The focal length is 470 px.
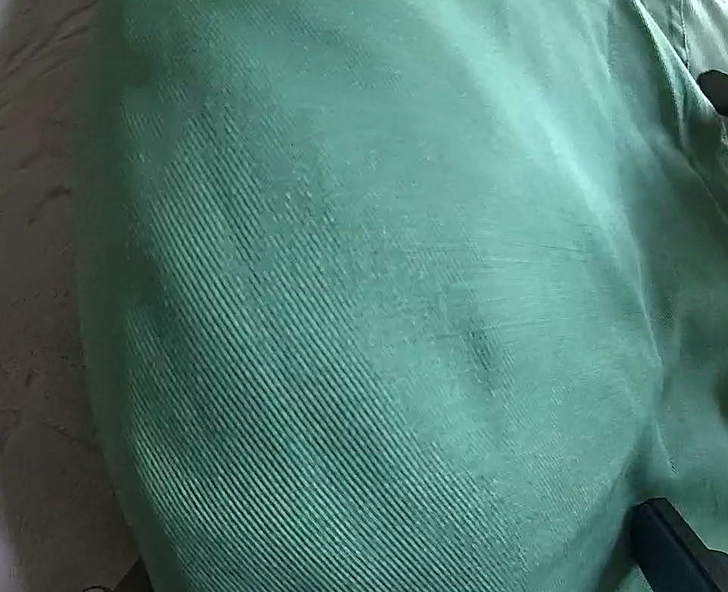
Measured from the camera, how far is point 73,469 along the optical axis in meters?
0.09

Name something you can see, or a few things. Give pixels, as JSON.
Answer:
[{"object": "large green garment", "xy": [370, 271]}]

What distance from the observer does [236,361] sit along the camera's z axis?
0.179 feet

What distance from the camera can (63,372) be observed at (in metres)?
0.09

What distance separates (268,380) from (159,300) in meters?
0.02

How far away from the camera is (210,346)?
0.05 m

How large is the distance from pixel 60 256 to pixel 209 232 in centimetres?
6.8

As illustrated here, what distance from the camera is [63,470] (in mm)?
85

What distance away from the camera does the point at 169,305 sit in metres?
0.06

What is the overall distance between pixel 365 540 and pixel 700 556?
7.0 centimetres

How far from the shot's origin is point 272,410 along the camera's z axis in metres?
0.06

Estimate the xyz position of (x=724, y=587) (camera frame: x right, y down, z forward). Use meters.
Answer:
(0.065, 0.052, 0.053)

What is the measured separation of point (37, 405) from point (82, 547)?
0.111 ft

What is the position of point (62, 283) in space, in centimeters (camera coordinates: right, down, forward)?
(-7.3, -0.6, 9.5)

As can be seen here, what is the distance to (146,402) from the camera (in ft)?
0.18
